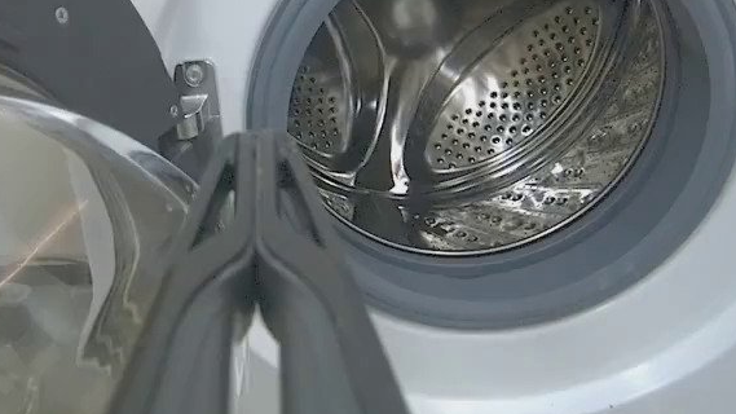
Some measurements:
Q1. Give me the depth of the spot at pixel (631, 340).
A. 35.4 centimetres
B. 22.9 centimetres
C. 14.8 centimetres
D. 54.7 centimetres
A1. D.

Q2. Does the spot at pixel (715, 131) or the spot at pixel (639, 391) sit farther from the camera?
A. the spot at pixel (639, 391)
B. the spot at pixel (715, 131)
A2. A.

Q3. Is the spot at pixel (161, 78) or is the spot at pixel (718, 198) the farther one from the camera?
A. the spot at pixel (161, 78)
B. the spot at pixel (718, 198)
A3. B.

